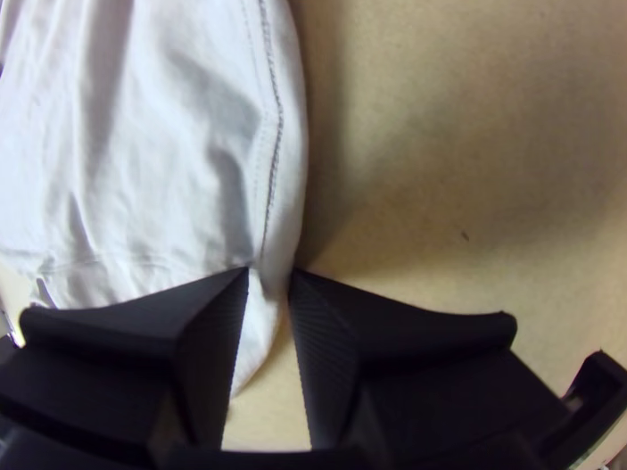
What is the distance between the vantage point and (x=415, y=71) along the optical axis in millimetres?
81

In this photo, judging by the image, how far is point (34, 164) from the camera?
0.131 meters

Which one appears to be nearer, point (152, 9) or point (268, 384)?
point (152, 9)

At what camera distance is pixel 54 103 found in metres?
0.112

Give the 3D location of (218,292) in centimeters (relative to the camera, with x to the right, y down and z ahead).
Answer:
(-2.3, 1.4, 7.1)

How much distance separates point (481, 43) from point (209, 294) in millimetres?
107

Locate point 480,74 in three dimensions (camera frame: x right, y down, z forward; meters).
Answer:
(0.054, -0.047, 0.076)

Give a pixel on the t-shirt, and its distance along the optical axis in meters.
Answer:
(171, 126), 0.099 meters

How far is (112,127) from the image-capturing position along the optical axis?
108mm

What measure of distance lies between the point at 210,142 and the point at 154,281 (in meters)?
0.074

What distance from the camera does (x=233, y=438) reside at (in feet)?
0.604

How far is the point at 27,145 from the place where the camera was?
0.129 meters

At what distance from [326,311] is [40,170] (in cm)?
19.0

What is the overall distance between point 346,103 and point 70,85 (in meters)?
0.139

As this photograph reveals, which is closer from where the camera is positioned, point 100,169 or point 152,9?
point 152,9

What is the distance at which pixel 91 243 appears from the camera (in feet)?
0.443

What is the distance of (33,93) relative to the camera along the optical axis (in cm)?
11.4

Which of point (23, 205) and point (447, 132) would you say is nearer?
point (447, 132)
